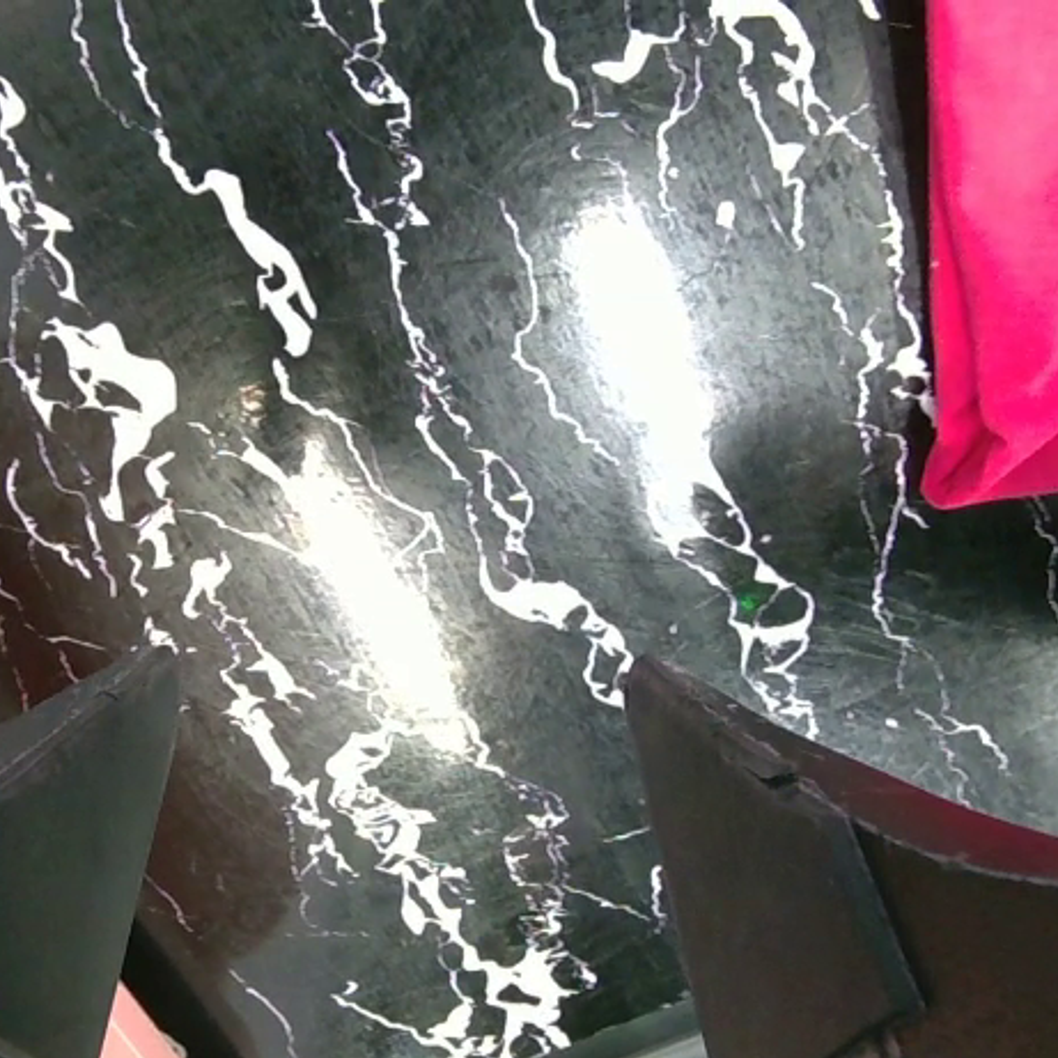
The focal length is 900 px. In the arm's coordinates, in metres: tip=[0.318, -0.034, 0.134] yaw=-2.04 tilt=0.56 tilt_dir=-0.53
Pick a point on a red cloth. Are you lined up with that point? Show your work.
Red cloth: at (1036, 79)
Spot straight below the gripper: (392, 499)
Error right in the picture ≈ 0.162 m
Error up in the picture ≈ 0.114 m
Picture right, in the arm's axes = (cos(yaw), sin(yaw)) = (cos(-2.04), sin(-2.04)) = (-0.452, -0.892)
Picture up, in the arm's axes = (-sin(yaw), cos(yaw)) = (0.892, -0.452)
Move = error right × picture right + error up × picture up = 0.162 × (-0.452, -0.892) + 0.114 × (0.892, -0.452) = (0.028, -0.196) m
Goal = tip + move = (0.318, -0.034) + (0.028, -0.196) = (0.346, -0.230) m
Length of the move = √(0.028² + (-0.196)²) = 0.198 m
Lined up (within 0.02 m)? 0.198 ≥ 0.02, so no
